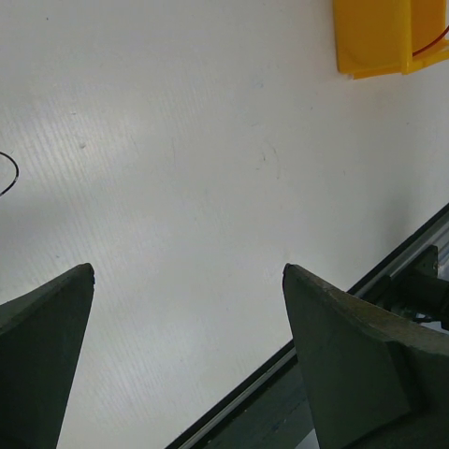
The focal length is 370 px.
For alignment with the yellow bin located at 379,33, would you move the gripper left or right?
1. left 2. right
2. right
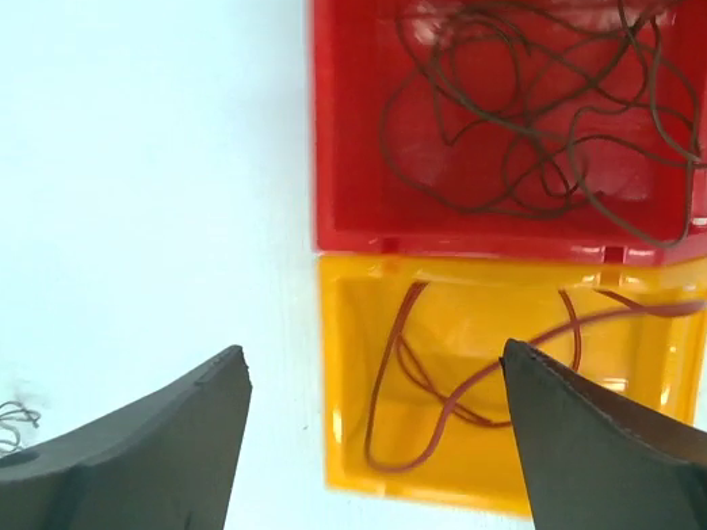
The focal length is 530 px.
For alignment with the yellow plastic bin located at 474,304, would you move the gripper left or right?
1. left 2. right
2. right
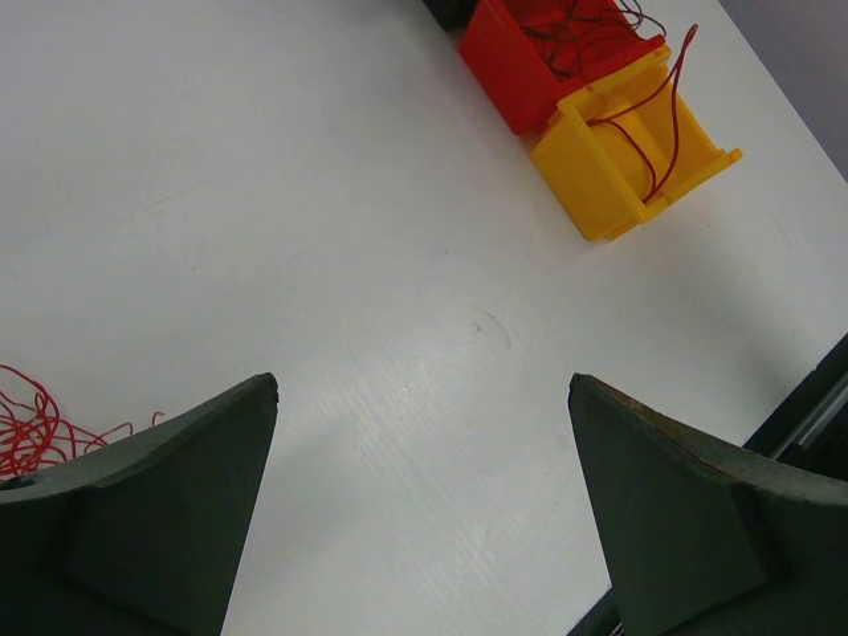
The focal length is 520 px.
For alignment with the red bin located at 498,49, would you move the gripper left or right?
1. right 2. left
1. right
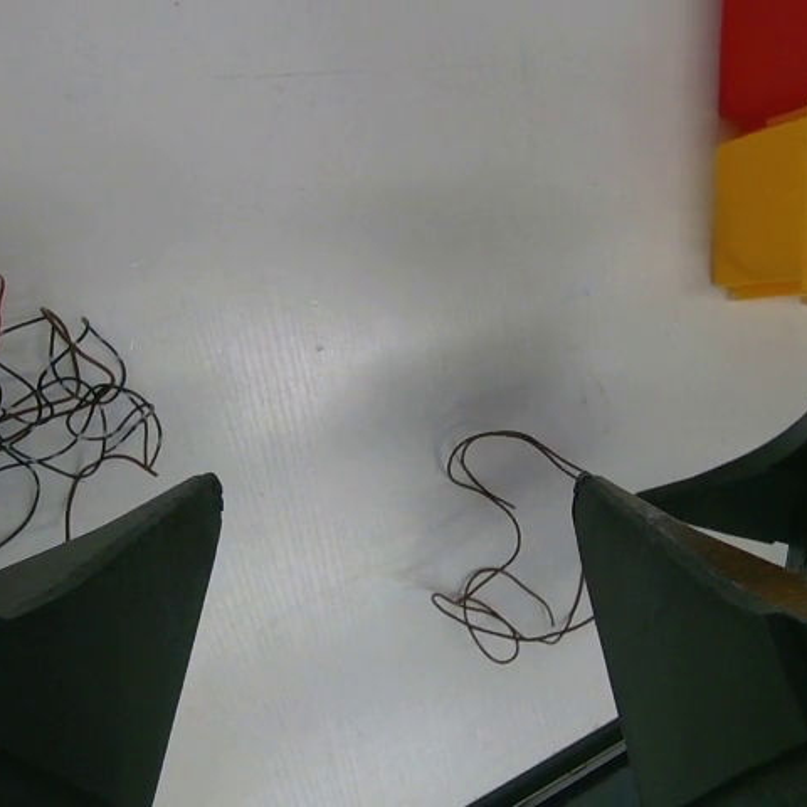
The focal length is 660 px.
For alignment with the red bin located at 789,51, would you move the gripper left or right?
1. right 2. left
1. right
